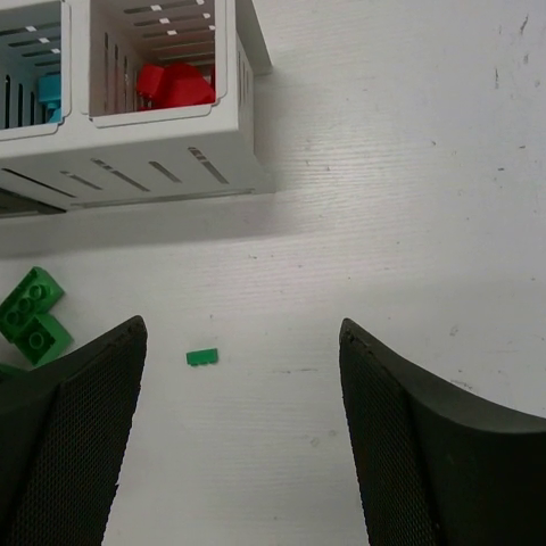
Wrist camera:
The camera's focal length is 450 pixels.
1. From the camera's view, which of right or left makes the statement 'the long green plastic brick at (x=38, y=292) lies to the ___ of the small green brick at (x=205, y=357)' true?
Left
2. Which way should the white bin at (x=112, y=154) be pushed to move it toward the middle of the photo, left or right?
Right
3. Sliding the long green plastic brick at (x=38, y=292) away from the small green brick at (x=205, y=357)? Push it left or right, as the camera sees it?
Left
